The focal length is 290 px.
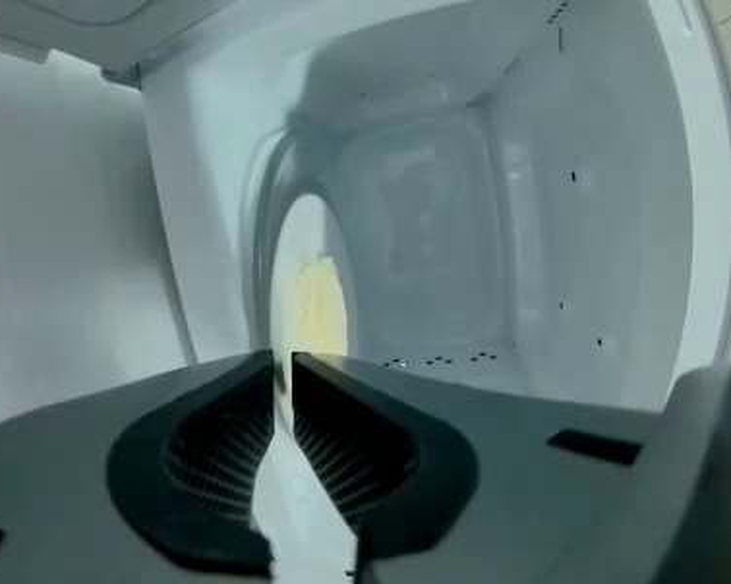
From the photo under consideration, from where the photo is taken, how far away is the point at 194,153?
0.092 meters

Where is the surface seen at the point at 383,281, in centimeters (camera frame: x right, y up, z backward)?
(2.1, 1.2, -34.8)

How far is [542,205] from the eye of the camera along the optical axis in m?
0.259

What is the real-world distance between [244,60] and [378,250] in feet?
0.853

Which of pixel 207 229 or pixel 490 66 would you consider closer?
pixel 207 229

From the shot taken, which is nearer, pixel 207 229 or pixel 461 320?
pixel 207 229

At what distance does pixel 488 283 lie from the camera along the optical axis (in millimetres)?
342

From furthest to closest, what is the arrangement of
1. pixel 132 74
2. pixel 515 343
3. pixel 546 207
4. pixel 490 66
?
pixel 515 343 > pixel 546 207 > pixel 490 66 > pixel 132 74

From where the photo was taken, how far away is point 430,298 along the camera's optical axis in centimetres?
35.1

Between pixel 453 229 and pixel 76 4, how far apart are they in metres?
0.344

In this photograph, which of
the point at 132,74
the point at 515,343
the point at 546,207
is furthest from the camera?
the point at 515,343

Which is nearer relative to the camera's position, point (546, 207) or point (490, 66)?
point (490, 66)

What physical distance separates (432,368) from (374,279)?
0.381 ft

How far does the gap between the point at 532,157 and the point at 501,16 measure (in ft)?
0.488

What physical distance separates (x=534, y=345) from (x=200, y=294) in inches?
12.20

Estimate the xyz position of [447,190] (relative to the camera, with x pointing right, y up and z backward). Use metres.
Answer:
(0.092, 0.105, -0.308)

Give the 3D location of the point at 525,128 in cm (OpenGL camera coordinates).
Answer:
(15.0, 13.4, -23.2)

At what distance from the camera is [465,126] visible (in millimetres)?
279

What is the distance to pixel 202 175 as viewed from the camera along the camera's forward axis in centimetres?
9.5

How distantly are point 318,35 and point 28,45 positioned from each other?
0.374 feet

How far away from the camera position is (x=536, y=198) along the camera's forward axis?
26.3 centimetres

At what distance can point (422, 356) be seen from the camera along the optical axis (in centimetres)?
35.4

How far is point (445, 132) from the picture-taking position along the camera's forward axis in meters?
0.283
